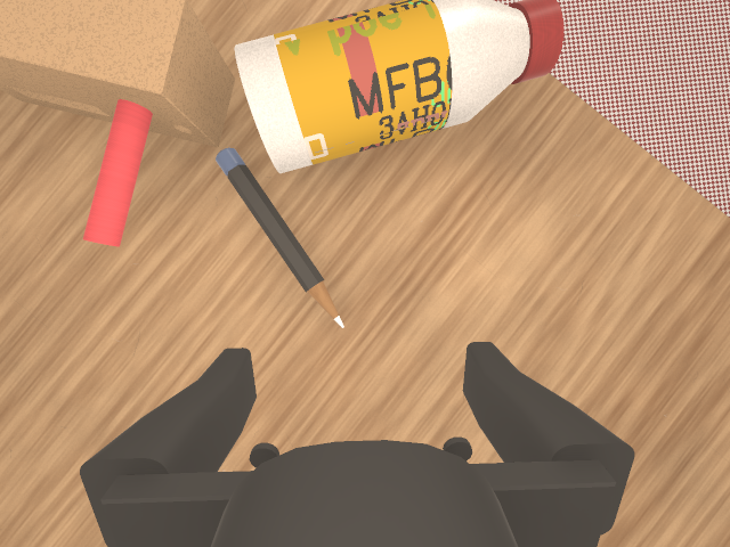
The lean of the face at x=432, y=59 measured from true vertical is 68°.
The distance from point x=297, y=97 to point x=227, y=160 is 55 mm.
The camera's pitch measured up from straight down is 2°.
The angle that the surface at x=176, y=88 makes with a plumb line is 0°.
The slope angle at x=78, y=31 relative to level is 0°.
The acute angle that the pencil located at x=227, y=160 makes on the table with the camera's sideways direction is 56°.
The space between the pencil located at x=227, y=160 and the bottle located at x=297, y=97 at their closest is 13 mm.
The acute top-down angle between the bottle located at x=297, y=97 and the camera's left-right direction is 16°.
